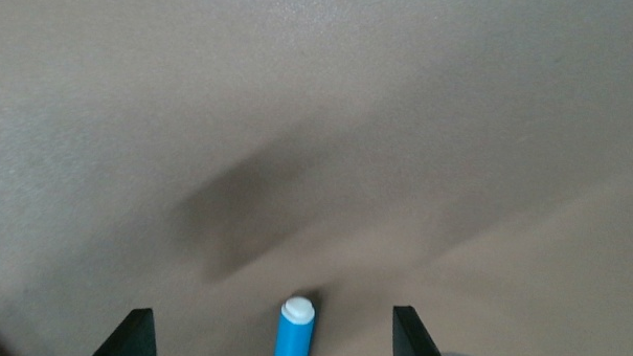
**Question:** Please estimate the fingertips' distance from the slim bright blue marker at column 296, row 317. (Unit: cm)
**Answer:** 1.7 centimetres

